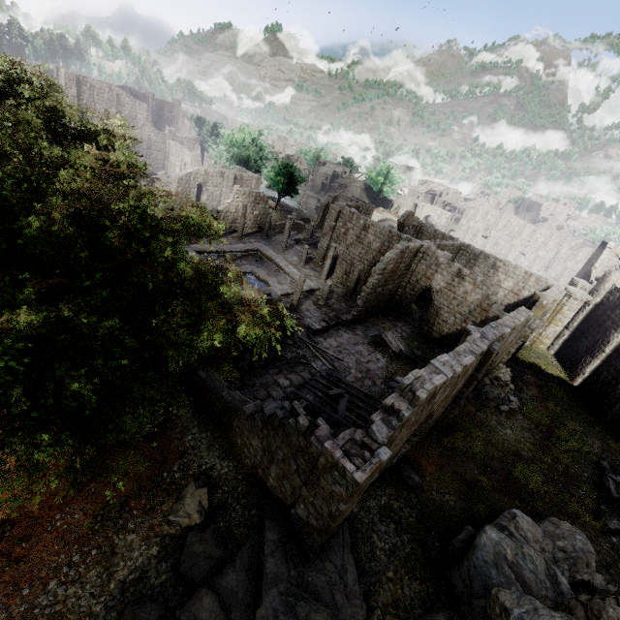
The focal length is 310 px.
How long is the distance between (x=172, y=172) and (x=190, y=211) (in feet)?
189

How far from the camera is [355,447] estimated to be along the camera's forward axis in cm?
873

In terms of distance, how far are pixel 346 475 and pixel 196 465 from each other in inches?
304

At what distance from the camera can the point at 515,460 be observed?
16.9 m

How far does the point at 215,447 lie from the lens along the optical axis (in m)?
13.8

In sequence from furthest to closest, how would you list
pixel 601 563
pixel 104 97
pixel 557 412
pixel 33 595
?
pixel 104 97
pixel 557 412
pixel 601 563
pixel 33 595

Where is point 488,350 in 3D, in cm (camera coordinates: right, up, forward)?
(814, -183, 1412)

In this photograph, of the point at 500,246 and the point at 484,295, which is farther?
the point at 500,246

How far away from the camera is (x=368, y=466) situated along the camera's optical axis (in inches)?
322

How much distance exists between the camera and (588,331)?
26672 millimetres

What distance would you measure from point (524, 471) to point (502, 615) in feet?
33.5

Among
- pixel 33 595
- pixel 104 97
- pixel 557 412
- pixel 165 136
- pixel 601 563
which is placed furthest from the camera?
pixel 165 136

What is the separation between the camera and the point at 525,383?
23922mm

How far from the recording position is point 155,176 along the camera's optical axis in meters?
50.8

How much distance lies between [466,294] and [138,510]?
24241 mm

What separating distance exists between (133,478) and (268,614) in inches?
268

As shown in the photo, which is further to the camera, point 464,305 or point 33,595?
point 464,305

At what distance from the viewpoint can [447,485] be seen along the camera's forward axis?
1446 centimetres

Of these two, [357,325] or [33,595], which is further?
[357,325]

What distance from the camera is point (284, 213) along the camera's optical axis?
56688 mm

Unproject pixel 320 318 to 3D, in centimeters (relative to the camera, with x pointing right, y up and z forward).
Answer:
(82, -66, 2497)

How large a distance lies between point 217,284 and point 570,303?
31524mm

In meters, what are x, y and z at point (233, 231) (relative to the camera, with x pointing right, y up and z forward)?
(-8.87, 9.21, 36.16)
